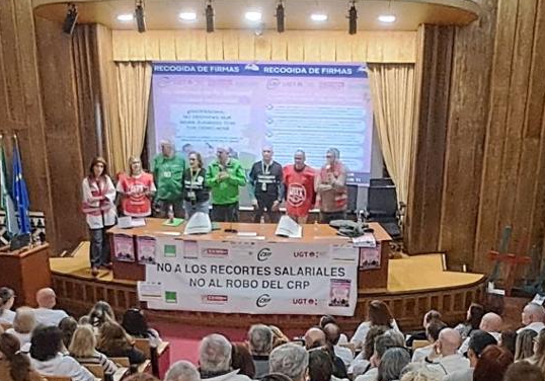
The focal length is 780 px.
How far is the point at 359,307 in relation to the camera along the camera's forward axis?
26.7 ft

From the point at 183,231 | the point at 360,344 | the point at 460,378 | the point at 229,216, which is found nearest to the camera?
the point at 460,378

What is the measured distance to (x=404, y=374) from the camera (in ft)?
11.5

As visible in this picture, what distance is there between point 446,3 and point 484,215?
251 cm

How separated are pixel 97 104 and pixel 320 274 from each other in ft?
11.7

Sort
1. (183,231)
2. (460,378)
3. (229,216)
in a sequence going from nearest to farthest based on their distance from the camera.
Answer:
1. (460,378)
2. (183,231)
3. (229,216)

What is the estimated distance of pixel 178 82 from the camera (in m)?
10.0

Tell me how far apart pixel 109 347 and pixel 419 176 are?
506cm

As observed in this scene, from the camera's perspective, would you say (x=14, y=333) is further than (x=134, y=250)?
No

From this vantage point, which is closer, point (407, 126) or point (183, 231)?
point (183, 231)

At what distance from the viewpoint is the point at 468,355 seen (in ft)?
16.2

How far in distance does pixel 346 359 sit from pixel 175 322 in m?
2.64

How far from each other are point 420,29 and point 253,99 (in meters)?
2.14

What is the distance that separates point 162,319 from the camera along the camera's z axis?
8.15 metres

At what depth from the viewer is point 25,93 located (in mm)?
9277

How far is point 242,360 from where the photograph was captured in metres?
5.07

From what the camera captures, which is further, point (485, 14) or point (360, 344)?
point (485, 14)

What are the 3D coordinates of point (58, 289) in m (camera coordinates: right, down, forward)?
(-2.47, 1.14, 8.76)

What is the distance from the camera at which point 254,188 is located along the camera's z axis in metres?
9.57

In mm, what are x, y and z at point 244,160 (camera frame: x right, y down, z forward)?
(-374, -374, 10209)

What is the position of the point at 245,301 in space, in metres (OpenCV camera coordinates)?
(-0.27, 1.13, 7.90)

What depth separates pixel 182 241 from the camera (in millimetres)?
7851

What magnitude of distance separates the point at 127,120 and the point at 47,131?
1.11 m
